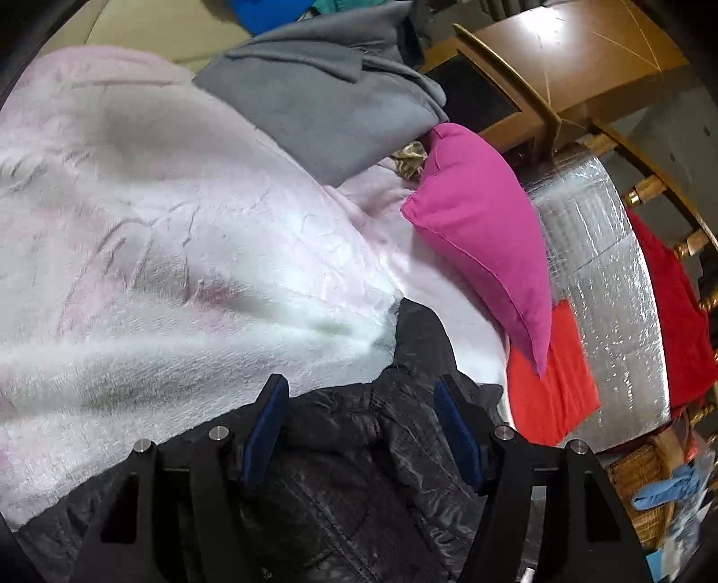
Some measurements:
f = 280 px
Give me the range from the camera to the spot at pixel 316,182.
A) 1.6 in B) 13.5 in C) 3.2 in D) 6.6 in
B

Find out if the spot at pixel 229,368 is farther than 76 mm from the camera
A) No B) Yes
B

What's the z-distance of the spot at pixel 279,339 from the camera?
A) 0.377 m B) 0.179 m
B

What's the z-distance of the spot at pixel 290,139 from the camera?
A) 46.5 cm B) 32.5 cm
B

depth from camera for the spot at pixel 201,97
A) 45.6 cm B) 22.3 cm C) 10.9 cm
B

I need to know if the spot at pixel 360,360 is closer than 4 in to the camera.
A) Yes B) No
B

